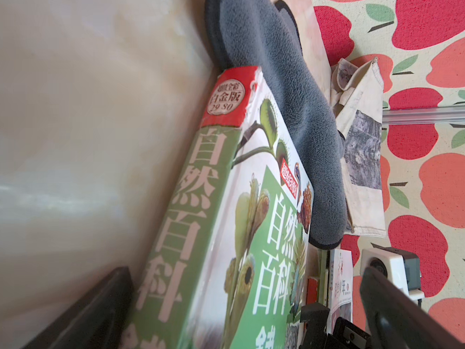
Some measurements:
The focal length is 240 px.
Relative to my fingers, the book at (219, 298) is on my left.
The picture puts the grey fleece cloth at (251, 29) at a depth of 0.140 meters.
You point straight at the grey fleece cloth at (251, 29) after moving 0.003 meters right and 0.081 meters up.
